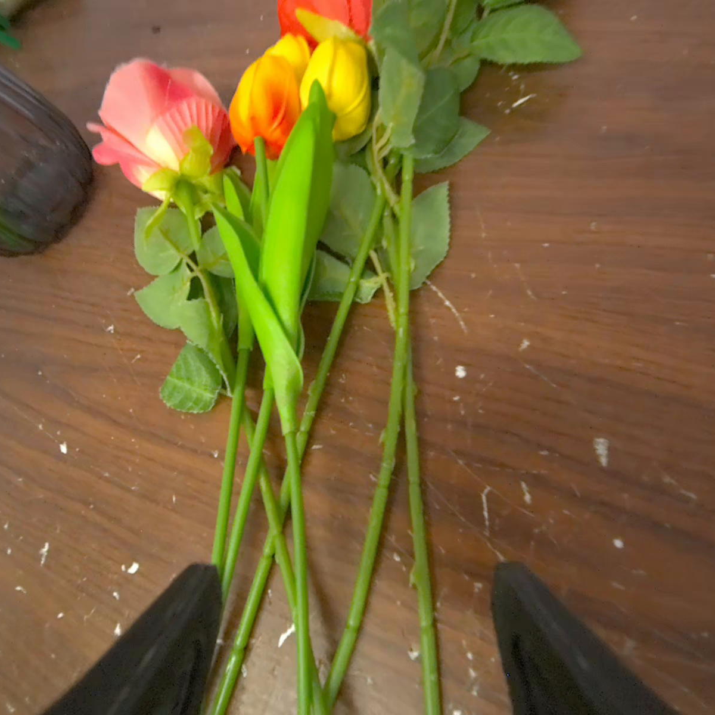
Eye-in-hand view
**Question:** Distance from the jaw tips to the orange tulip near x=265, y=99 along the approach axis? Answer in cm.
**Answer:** 15.4

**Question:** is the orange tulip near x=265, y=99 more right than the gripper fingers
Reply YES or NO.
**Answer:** NO

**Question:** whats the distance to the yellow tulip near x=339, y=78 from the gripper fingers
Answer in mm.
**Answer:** 199

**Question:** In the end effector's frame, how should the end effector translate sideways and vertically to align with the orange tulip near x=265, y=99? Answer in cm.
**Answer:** 3.3 to the left, then 10.5 up

